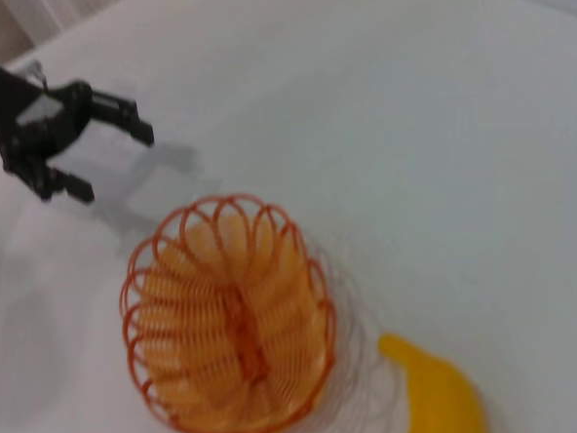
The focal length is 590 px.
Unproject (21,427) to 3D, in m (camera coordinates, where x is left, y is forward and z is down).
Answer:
(0.180, 0.405, 0.143)

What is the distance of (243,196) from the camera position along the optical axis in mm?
481

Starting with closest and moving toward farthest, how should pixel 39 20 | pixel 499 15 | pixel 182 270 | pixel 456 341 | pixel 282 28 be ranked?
pixel 456 341 < pixel 182 270 < pixel 499 15 < pixel 282 28 < pixel 39 20

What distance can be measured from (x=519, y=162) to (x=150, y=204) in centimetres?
30.2

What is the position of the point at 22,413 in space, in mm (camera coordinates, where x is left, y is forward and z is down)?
(183, 413, 135)

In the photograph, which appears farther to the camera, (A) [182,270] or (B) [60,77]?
(B) [60,77]

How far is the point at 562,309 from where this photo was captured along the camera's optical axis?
0.33 meters

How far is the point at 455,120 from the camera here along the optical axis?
1.521 feet

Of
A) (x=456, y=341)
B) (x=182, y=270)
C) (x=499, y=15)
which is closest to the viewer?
(x=456, y=341)

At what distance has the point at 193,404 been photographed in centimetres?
34.8

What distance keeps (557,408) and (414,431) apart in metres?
0.07

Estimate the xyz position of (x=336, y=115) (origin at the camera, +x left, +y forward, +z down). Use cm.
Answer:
(-4.2, 51.9, -8.9)

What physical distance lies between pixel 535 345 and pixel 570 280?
0.05 m

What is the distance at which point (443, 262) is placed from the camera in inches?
14.64

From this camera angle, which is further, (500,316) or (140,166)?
(140,166)

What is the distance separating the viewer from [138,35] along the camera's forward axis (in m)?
0.75

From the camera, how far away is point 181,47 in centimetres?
69.5

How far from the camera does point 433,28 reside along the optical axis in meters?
0.56

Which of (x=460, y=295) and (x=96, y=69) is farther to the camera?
(x=96, y=69)

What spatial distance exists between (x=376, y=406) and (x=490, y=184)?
0.17 meters

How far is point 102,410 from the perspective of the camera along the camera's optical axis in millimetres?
393

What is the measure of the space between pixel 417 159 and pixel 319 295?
0.459ft

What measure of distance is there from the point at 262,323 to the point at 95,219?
0.23 metres
